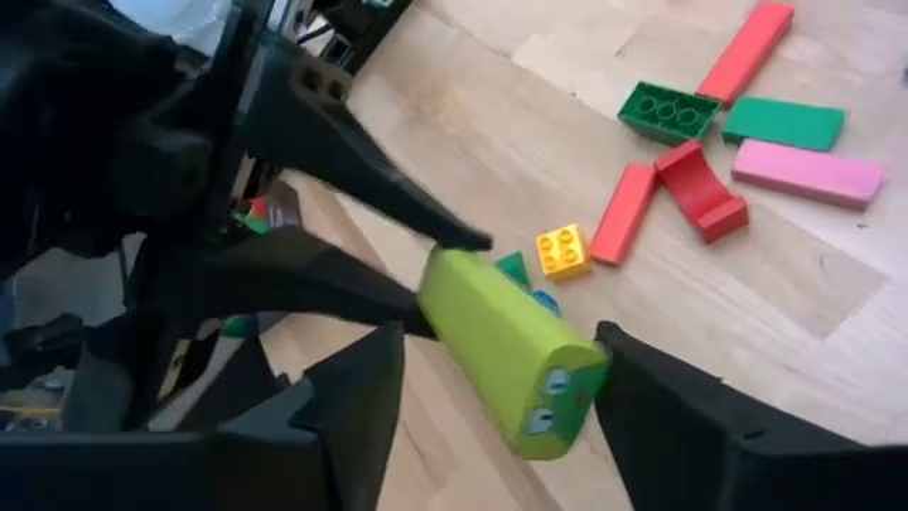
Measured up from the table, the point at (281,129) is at 270 millimeters.
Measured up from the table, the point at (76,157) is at 301 millimeters.
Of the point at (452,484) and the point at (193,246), the point at (452,484) is lower.
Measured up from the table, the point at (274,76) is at 278 millimeters.
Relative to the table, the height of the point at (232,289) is 257 millimeters.
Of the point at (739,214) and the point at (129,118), the point at (129,118) is higher.
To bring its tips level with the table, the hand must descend 233 millimeters.
